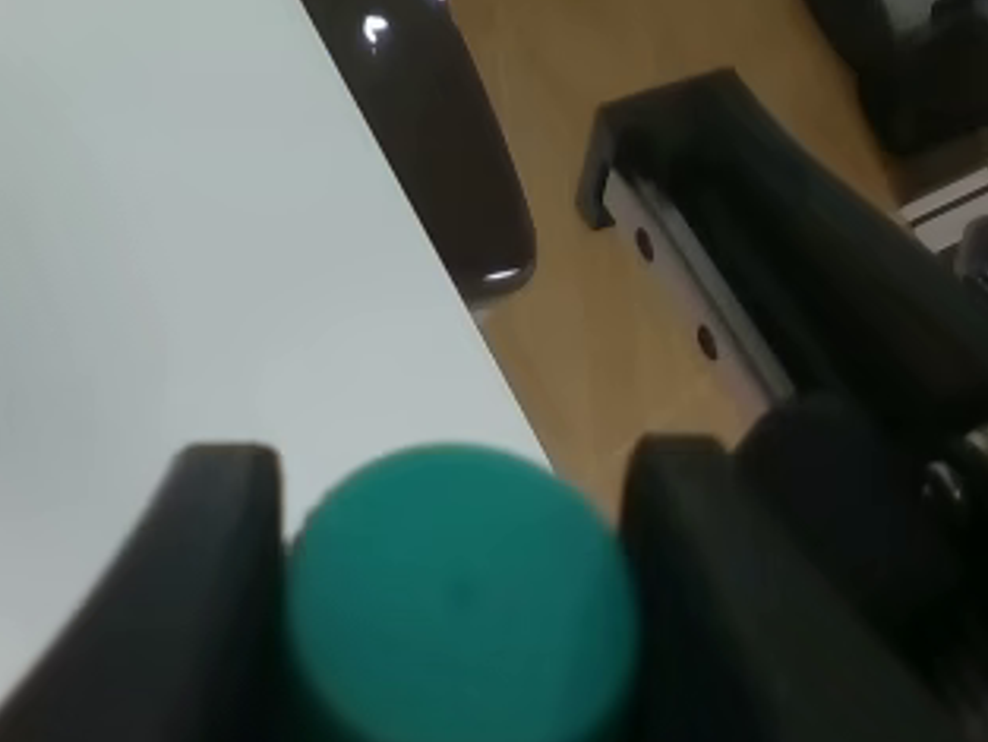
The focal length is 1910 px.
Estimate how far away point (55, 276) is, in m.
0.524
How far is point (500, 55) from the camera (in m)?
2.602
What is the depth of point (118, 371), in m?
0.523
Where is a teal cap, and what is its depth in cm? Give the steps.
Position in the image: (459, 639)
Edge pixels: (291, 652), (636, 652)
Size in the image = 636 − 291 = 345 px
True size ≈ 1.9 cm
Distance from the camera = focal length × true size ÷ size in the image = 1910 × 1.9 ÷ 345 = 10.5 cm
